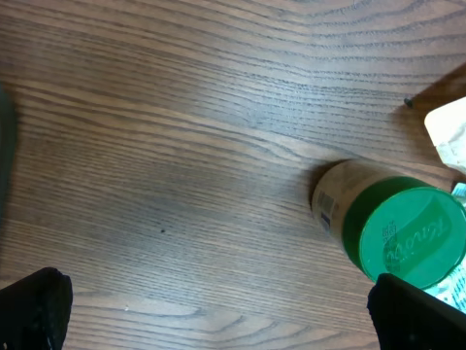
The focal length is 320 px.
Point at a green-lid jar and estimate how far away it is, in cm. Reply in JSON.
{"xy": [396, 222], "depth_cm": 17.6}
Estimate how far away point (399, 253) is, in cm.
18.0
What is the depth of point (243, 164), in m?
0.25
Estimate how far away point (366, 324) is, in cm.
28.7
